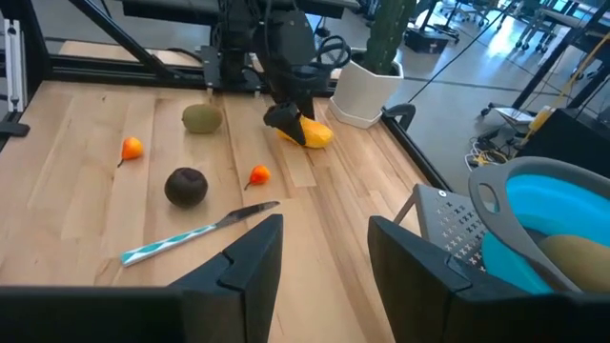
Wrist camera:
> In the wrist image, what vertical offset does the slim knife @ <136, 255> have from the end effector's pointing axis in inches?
6.6 down
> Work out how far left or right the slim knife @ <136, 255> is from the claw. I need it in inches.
8.3 to the left
